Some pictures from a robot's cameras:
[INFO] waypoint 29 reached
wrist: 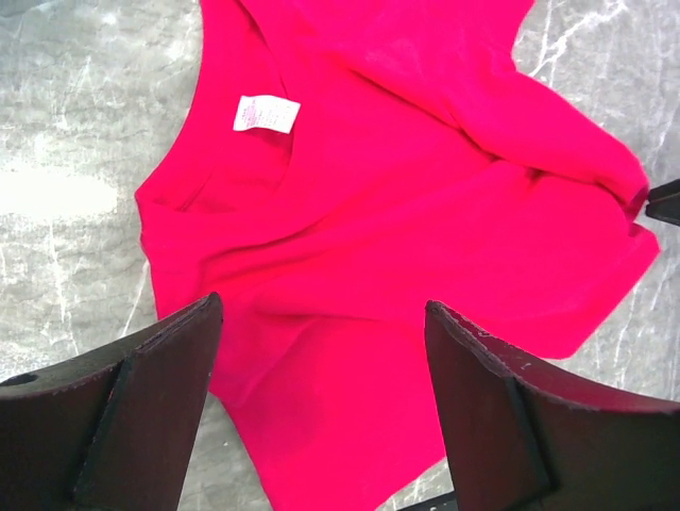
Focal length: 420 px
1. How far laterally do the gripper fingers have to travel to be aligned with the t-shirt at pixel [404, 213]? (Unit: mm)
Right by 55 millimetres
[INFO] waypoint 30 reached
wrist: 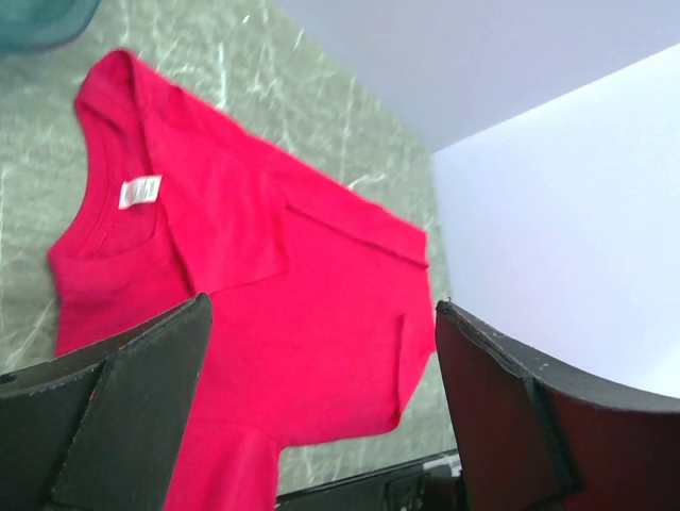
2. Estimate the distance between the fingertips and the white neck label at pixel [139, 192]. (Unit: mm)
276 millimetres
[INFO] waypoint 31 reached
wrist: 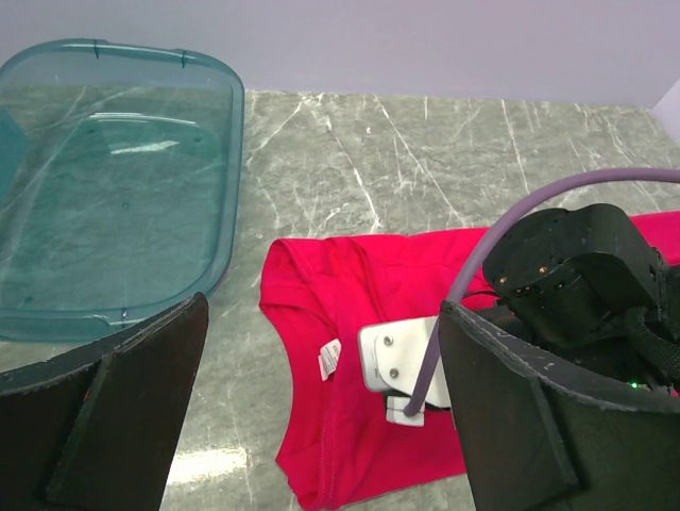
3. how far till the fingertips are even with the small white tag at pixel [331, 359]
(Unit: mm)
88 millimetres
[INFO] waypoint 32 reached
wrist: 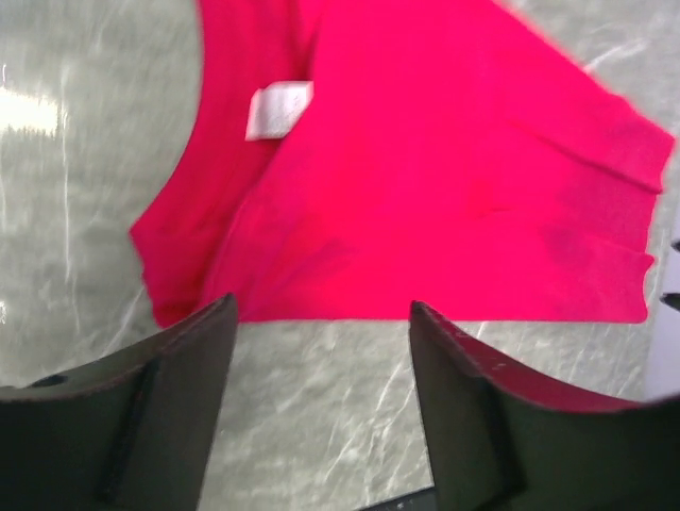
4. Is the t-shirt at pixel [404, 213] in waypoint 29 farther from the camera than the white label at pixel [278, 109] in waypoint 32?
Yes
